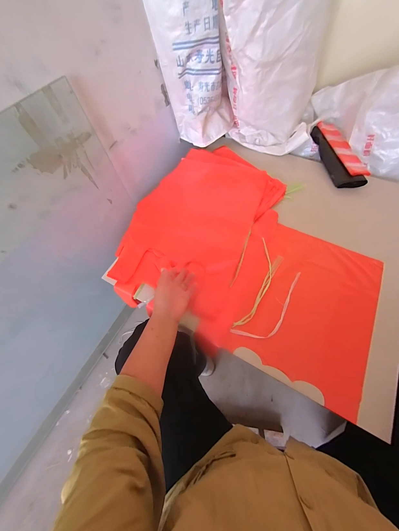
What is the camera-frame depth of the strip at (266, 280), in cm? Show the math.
Opposite edges: (264, 238), (234, 327)
Physical span parallel to the image plane: about 26.9 cm
Span in pixels = sqrt((264 - 234)^2 + (327 - 238)^2) = 94 px
Focal length: about 200 px
Depth = focal length * physical span / span in pixels = 200 * 26.9 / 94 = 57.2 cm
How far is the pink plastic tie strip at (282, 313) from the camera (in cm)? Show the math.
Opposite edges: (231, 332), (300, 274)
Physical span parallel to the image plane: about 24.3 cm
Span in pixels = sqrt((300 - 231)^2 + (332 - 274)^2) = 90 px
Depth = focal length * physical span / span in pixels = 200 * 24.3 / 90 = 54.0 cm
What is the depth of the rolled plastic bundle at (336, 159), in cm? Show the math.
Opposite edges: (313, 126), (358, 187)
Physical span parallel to the image plane: about 28.9 cm
Span in pixels = sqrt((358 - 313)^2 + (187 - 126)^2) = 76 px
Depth = focal length * physical span / span in pixels = 200 * 28.9 / 76 = 76.1 cm
